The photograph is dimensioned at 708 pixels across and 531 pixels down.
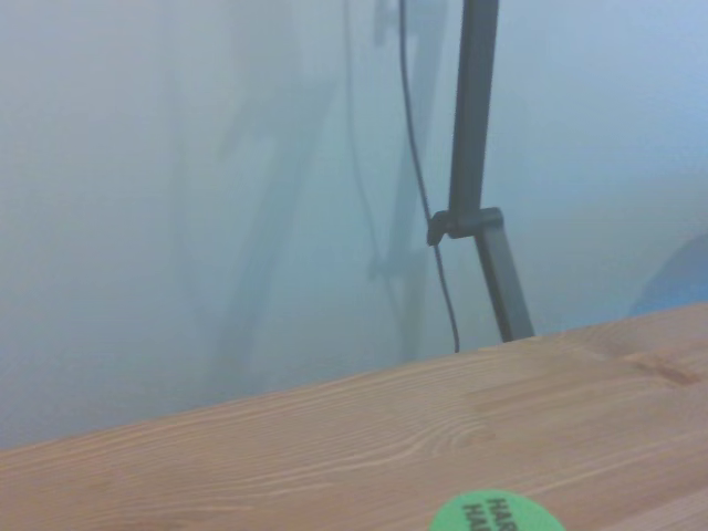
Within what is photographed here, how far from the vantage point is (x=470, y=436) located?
1.495ft

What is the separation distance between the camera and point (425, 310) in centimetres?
96.7

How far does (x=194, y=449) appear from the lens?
42.3cm

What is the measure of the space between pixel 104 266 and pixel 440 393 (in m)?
0.430

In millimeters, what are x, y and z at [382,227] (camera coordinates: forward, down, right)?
(869, -54, 39)

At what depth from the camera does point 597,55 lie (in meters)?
0.872

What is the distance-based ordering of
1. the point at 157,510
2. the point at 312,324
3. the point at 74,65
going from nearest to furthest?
the point at 157,510
the point at 74,65
the point at 312,324

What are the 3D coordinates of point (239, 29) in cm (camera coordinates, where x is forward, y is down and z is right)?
(68.8, -24.2, -11.3)

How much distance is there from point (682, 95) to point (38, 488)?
934mm

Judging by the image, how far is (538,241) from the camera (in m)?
0.994

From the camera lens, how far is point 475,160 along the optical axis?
658 millimetres

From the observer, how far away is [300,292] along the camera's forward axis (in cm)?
86.4

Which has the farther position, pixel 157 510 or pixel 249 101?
pixel 249 101

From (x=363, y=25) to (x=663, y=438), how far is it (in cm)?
50.5

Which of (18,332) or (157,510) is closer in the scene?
(157,510)

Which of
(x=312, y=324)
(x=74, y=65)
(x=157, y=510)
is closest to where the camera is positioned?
(x=157, y=510)

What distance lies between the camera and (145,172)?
2.348 feet

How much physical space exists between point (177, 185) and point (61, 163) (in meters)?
0.115

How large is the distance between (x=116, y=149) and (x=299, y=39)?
22.0 cm

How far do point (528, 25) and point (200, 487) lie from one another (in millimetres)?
655

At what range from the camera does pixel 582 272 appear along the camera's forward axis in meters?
1.065

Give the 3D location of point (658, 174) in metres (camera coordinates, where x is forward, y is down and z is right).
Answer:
(1.024, -0.142, 0.457)
